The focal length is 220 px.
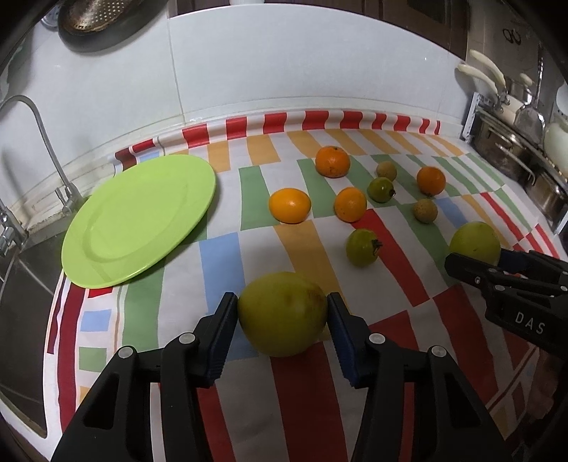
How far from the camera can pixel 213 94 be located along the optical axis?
29.1 cm

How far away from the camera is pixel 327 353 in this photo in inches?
4.96

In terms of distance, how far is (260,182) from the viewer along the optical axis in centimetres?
24.7

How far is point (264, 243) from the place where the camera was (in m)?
0.19

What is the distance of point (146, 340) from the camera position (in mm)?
128

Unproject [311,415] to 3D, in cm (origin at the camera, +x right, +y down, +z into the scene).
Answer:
(1.8, 10.4, 9.9)

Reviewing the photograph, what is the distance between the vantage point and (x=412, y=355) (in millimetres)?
64

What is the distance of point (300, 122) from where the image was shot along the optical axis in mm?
345

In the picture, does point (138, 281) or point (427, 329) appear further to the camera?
point (138, 281)

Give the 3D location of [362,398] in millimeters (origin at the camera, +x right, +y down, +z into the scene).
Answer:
(51, 98, 104)

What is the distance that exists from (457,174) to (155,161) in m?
0.50

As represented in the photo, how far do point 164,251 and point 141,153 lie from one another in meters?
0.27

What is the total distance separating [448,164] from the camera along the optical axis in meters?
0.30

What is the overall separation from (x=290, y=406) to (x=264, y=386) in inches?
0.82

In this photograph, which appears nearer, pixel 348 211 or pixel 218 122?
pixel 348 211

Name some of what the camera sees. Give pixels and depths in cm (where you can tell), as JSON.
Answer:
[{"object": "white tiled wall", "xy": [284, 71], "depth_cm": 28.7}, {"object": "sink", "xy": [21, 320]}, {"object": "lime-green plate", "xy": [142, 220], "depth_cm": 20.8}, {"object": "large yellow-green fruit", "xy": [282, 315], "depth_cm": 9.1}]

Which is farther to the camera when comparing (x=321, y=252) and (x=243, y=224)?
(x=243, y=224)

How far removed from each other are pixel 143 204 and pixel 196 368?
0.774ft
